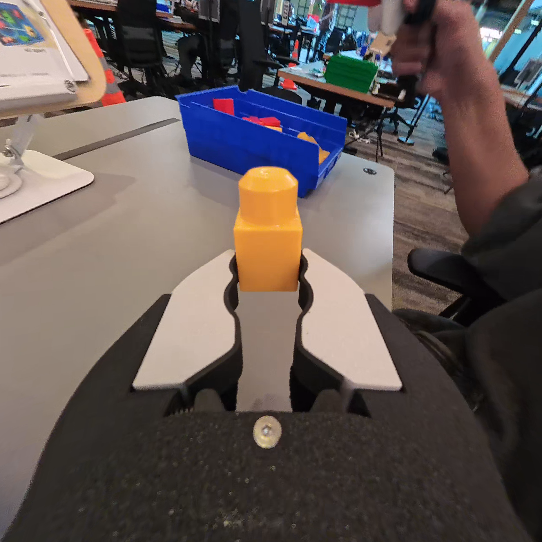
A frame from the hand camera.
the yellow block at 267,246 depth value - 11 centimeters
Distance (the spot at 356,307, the yellow block at 267,246) - 5 centimeters
depth offset the spot at 271,110 relative to the grey bench at 112,246 - 25 centimeters
the spot at 529,166 distance from viewpoint - 215 centimeters
the spot at 356,307 observed depth - 9 centimeters
farther object (the spot at 209,348 | the spot at 101,177) - the spot at 101,177
